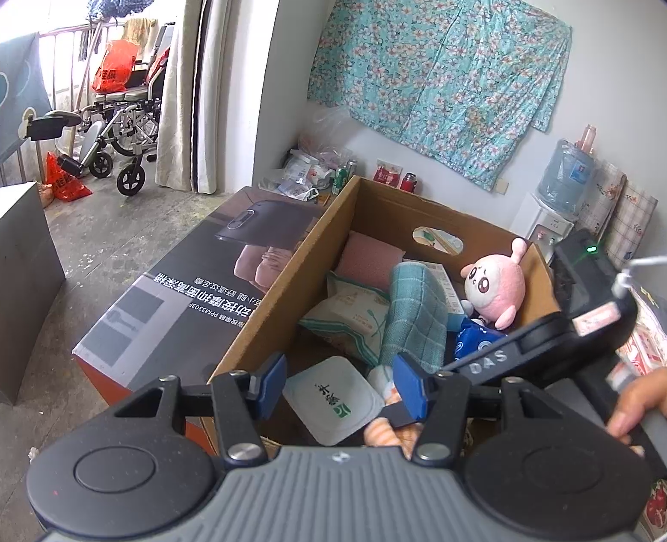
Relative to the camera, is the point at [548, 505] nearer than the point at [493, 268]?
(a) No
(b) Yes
b
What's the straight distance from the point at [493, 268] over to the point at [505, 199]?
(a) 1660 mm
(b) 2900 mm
a
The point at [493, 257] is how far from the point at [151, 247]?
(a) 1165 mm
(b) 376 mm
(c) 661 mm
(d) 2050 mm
a
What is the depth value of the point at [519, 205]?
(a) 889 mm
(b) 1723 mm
b
